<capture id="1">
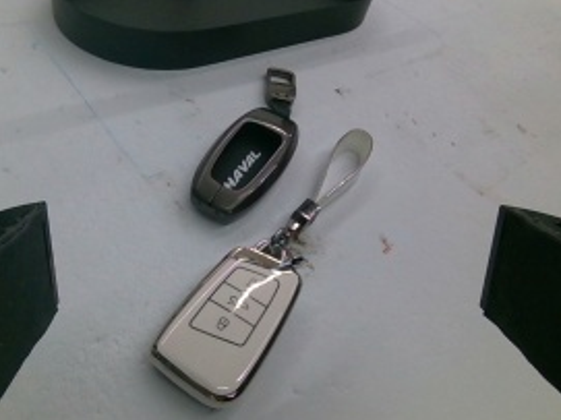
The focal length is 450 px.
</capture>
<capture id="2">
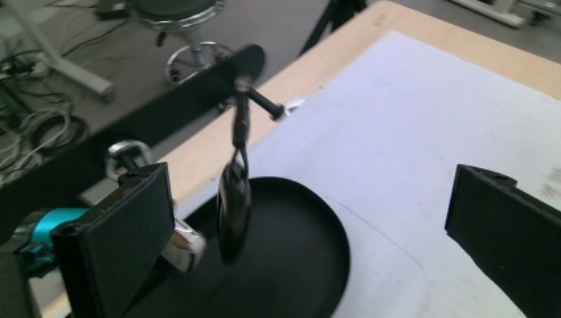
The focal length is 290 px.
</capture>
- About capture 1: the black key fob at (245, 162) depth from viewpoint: 245 mm
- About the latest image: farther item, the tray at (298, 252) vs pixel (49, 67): pixel (49, 67)
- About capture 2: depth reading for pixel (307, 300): 257 mm
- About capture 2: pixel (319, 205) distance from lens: 291 mm
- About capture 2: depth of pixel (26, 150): 1149 mm
